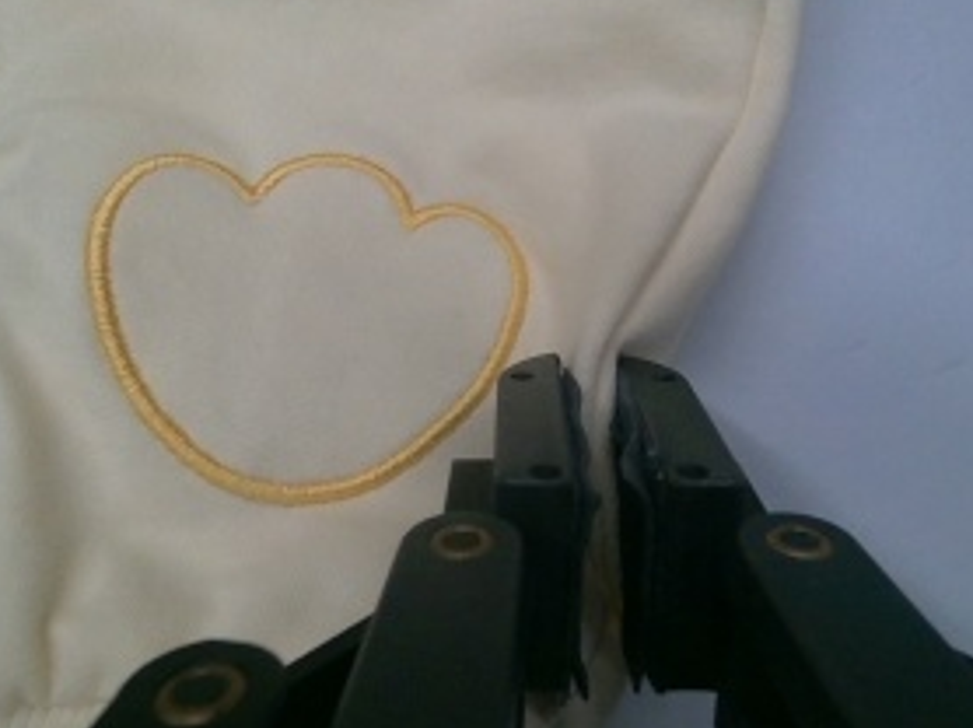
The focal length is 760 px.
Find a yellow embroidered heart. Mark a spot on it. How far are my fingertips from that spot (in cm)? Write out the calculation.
Where the fingertips would meet: at (583, 415), depth ≈ 11.2 cm
Yellow embroidered heart: at (243, 481), depth ≈ 9.4 cm
Forward = object depth - fingertip depth = 9.4 - 11.2 = -1.8 cm
Right of the fingertips ≈ -4.3 cm
Down from the fingertips ≈ 0.7 cm
Total distance = sqrt(forward^2 + right^2 + down^2) = sqrt((-1.8)^2 + (-4.3)^2 + 0.7^2) = 4.7 cm
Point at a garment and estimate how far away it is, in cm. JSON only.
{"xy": [292, 183], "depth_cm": 10.9}
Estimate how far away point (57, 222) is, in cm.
10.4
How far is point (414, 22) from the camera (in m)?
0.120
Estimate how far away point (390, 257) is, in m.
0.102
